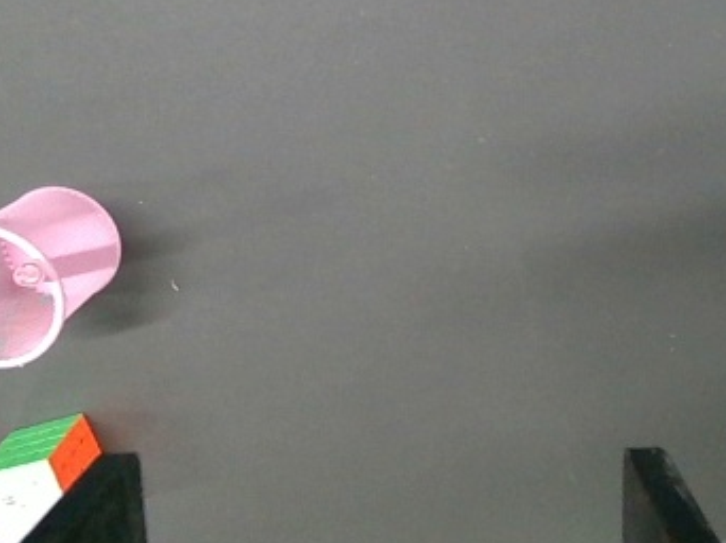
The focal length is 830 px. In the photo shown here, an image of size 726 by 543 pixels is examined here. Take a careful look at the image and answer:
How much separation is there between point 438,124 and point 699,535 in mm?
427

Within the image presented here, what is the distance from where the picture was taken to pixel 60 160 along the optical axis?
560 mm

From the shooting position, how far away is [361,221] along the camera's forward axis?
0.554 meters

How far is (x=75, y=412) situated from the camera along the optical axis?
630 mm

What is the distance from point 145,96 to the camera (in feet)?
1.767

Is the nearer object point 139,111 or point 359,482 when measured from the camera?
point 139,111

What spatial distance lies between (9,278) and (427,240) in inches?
11.22

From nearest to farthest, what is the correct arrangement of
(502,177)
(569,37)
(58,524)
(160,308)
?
(58,524) < (569,37) < (502,177) < (160,308)

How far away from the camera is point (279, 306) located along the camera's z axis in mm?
583

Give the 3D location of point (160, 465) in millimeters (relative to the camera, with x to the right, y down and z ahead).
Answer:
(-148, 142, 640)

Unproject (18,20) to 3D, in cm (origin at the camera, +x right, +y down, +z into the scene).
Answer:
(-21.9, -16.1, 52.9)

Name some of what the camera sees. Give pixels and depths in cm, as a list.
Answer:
- pink marker (28, 276): 47.4 cm
- small colour cube (32, 474): 57.7 cm
- pink cup (75, 242): 52.7 cm

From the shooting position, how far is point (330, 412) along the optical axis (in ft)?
1.998

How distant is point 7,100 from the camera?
0.549m

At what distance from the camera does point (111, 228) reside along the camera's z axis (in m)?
0.570

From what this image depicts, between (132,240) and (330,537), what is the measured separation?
10.56 inches

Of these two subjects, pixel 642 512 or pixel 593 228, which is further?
pixel 593 228

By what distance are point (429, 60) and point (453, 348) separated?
20.1 centimetres
